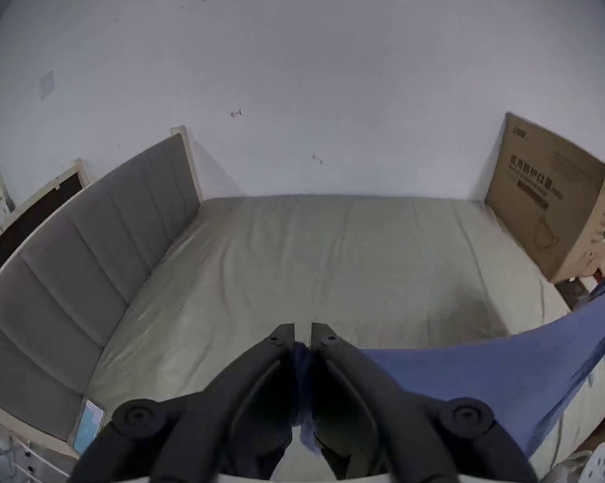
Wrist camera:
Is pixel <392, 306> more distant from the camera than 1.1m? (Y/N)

N

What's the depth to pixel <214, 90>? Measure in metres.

It's about 0.747m away.

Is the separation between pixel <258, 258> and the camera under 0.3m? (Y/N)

N

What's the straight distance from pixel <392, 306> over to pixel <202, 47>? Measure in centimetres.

113.9cm or so.

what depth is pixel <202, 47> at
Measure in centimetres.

Approximately 62.2cm.

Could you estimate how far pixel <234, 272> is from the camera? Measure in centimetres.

65.9cm from the camera.

